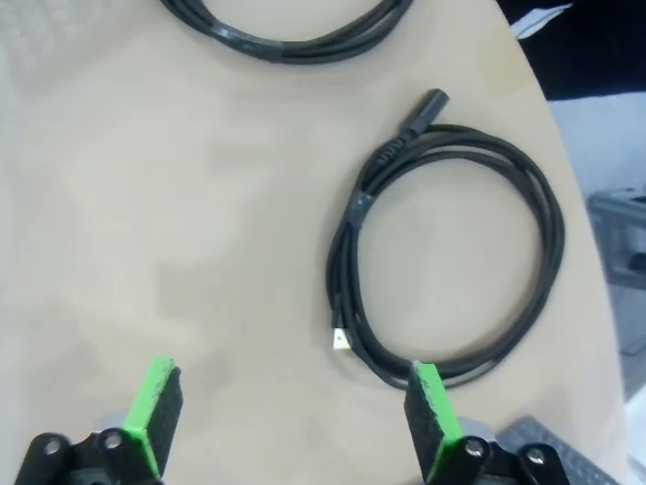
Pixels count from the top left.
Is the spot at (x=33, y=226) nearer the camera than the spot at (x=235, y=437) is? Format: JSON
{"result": true}
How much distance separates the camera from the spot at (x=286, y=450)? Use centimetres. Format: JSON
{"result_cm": 25.3}
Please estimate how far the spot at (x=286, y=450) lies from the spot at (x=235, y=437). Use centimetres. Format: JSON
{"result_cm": 3.6}
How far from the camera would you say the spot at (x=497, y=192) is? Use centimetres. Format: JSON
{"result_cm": 24.7}
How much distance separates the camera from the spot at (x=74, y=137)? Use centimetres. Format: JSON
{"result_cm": 20.2}
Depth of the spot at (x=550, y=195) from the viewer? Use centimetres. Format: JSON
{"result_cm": 24.2}
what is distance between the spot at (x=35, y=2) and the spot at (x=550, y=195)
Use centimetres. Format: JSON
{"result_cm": 36.4}
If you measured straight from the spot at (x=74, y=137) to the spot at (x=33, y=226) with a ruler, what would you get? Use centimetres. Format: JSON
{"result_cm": 6.1}
